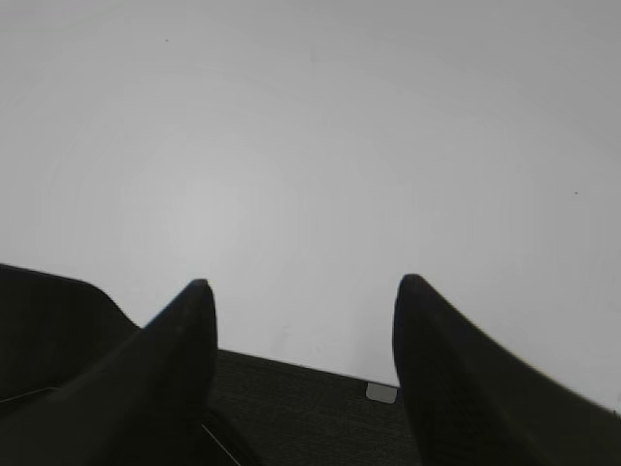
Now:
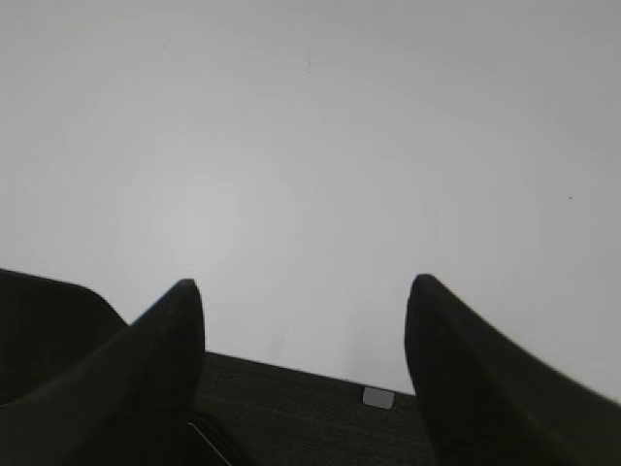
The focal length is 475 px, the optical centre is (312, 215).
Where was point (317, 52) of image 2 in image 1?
[320, 48]
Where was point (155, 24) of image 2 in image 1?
[158, 21]
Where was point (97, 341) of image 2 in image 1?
[102, 337]
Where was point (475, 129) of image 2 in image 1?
[479, 125]
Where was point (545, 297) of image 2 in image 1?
[548, 293]
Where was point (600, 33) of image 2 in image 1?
[604, 28]
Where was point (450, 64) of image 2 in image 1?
[454, 60]
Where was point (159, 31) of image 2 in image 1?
[162, 28]
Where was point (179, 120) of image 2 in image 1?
[182, 117]
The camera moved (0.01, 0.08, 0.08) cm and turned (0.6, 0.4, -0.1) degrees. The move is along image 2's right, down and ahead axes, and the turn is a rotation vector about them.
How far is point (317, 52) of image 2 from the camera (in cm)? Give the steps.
In image 1: (320, 48)
Lens distortion: small
Without the rotation = (320, 48) rotated by (-0.6, -0.4, 0.1) degrees = (317, 54)
Shift in y = 54 − 52 = 2 px, too small to triangulate
Estimated depth ≈ 38.9 cm
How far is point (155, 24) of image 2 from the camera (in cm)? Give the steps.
In image 1: (158, 21)
Lens distortion: small
Without the rotation = (158, 21) rotated by (-0.6, -0.4, 0.1) degrees = (155, 26)
Shift in y = 26 − 24 = 2 px, too small to triangulate
Estimated depth ≈ 39.2 cm
